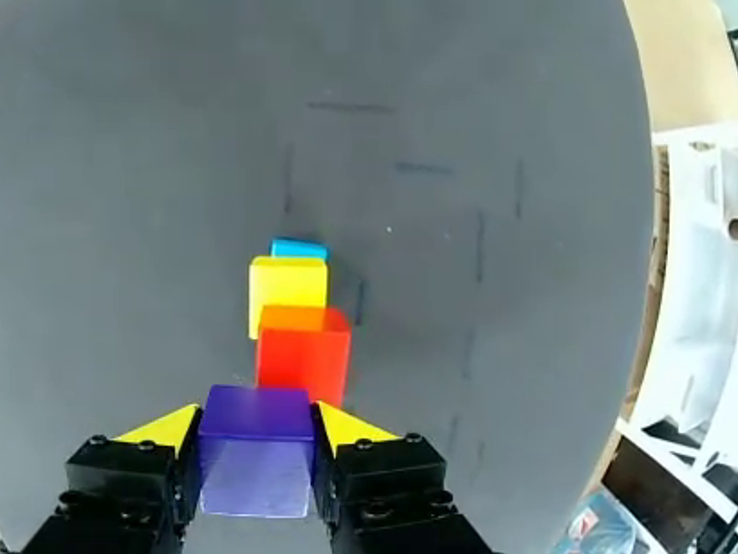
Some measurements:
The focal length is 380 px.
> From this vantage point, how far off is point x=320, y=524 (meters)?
Roughly 0.269 m.
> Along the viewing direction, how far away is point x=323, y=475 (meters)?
Roughly 0.084 m.
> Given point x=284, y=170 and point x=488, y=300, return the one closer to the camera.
Point x=284, y=170.
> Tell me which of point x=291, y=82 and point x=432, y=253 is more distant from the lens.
Point x=432, y=253.
